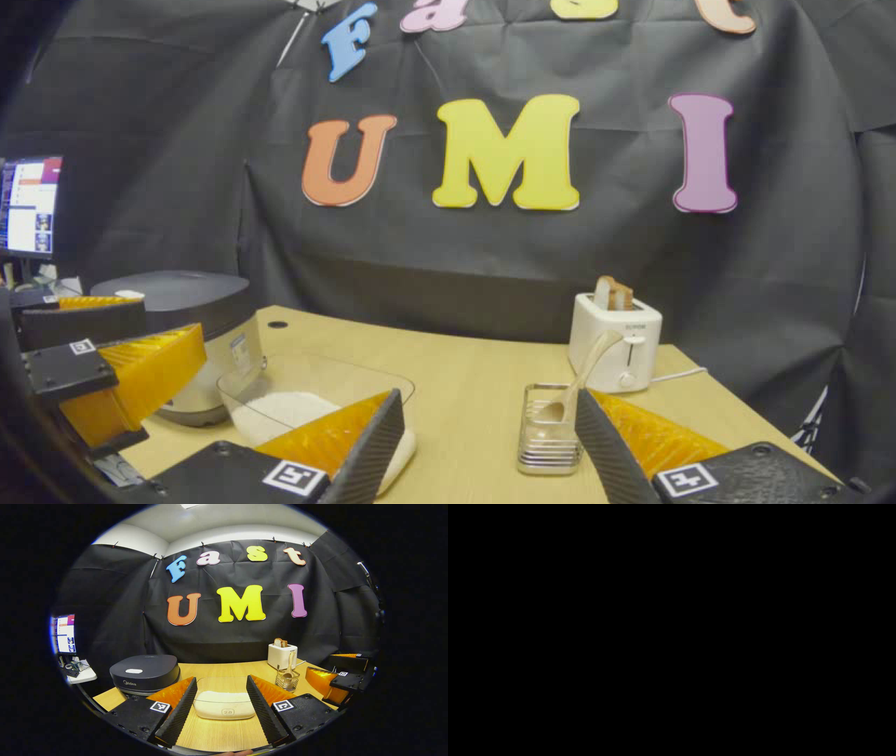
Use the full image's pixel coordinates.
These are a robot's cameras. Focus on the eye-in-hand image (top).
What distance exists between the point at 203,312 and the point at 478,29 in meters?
1.035

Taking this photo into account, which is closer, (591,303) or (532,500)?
(532,500)

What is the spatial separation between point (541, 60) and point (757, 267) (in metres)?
0.783

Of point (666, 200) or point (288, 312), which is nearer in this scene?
point (666, 200)

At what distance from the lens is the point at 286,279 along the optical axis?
1.084 m

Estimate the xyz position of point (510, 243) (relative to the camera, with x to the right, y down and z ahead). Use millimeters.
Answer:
(141, -23, 805)

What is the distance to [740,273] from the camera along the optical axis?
0.598 metres

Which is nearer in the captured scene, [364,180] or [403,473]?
[403,473]

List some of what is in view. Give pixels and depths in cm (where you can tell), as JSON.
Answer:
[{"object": "cooker", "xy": [179, 305]}, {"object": "holder", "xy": [549, 432], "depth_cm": 32.2}, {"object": "rice dish", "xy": [303, 408]}]

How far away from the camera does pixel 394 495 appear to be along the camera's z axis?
285 millimetres

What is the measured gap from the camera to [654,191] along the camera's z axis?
65.9 cm

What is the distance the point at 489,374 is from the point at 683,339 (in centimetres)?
47.9

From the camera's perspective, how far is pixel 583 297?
0.672 metres

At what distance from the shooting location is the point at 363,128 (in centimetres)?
98.7

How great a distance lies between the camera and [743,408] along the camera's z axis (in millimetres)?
377

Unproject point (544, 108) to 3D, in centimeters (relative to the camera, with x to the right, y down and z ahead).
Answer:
(22.1, -39.3, 76.7)

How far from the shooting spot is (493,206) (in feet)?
2.704

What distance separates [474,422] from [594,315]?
0.282m
